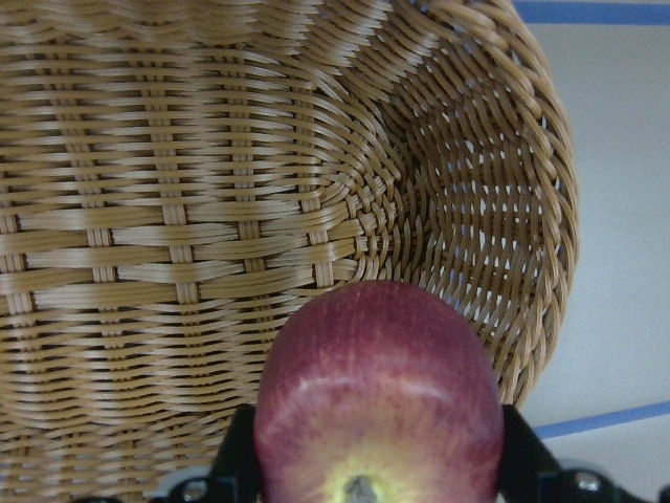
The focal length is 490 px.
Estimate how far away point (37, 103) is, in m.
0.188
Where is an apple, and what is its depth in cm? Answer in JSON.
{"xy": [380, 409], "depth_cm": 11.6}
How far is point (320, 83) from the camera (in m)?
0.211
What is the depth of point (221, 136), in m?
0.205
